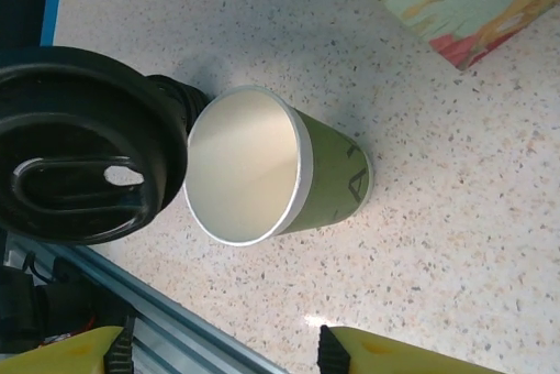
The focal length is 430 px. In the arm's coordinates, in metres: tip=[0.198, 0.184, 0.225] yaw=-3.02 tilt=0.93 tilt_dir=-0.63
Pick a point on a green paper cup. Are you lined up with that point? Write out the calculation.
Green paper cup: pixel (236, 171)
Going straight down, the gripper lands at: (486, 278)
Offset right in the picture ≈ -0.113 m
Offset up in the picture ≈ 0.066 m
Picture right, in the arm's axes = (cos(yaw), sin(yaw)) = (cos(-3.02), sin(-3.02)) = (-0.993, -0.121)
Picture up, in the arm's axes = (-sin(yaw), cos(yaw)) = (0.121, -0.993)
Move = offset right × picture right + offset up × picture up = -0.113 × (-0.993, -0.121) + 0.066 × (0.121, -0.993) = (0.120, -0.052) m
Target = tip + move = (0.198, 0.184) + (0.120, -0.052) = (0.318, 0.132) m
Length of the move = √(0.120² + (-0.052)²) = 0.131 m
Lined up (within 0.02 m)? 0.131 ≥ 0.02, so no
